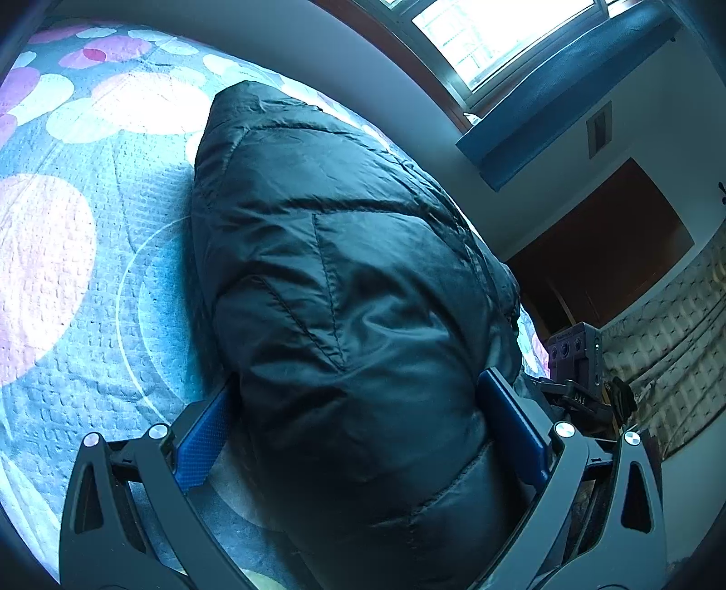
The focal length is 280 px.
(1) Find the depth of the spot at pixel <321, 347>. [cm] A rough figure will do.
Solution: The spot at pixel <321, 347> sits about 8 cm away.
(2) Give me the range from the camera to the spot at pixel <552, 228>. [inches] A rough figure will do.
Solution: The depth is 88 in.
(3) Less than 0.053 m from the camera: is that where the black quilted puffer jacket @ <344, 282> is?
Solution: no
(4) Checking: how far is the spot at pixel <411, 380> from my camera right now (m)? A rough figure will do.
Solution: The camera is 0.08 m from the spot at pixel <411, 380>.
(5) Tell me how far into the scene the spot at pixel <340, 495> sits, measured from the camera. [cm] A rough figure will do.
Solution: 7 cm or so.
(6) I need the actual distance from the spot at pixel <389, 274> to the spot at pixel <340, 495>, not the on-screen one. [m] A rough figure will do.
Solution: Best guess: 0.07 m.
